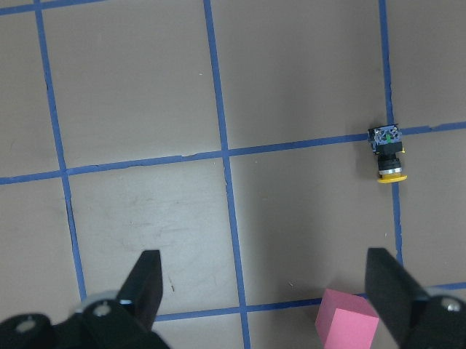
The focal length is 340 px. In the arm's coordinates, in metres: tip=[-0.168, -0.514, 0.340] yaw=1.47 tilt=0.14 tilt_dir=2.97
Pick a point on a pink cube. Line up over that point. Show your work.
Pink cube: at (346, 321)
Going straight down, the gripper lands at: (250, 184)
Offset right in the picture ≈ 0.124 m
Offset up in the picture ≈ -0.178 m
Picture right, in the arm's axes = (cos(yaw), sin(yaw)) = (cos(1.47), sin(1.47)) = (0.101, 0.995)
Picture up, in the arm's axes = (-sin(yaw), cos(yaw)) = (-0.995, 0.101)
Move = offset right × picture right + offset up × picture up = 0.124 × (0.101, 0.995) + (-0.178) × (-0.995, 0.101) = (0.190, 0.105) m
Goal = tip + move = (-0.168, -0.514) + (0.190, 0.105) = (0.022, -0.409) m
Distance to move = √(0.190² + 0.105²) = 0.217 m
Lined up to begin with (within 0.02 m)? 0.217 ≥ 0.02, so no
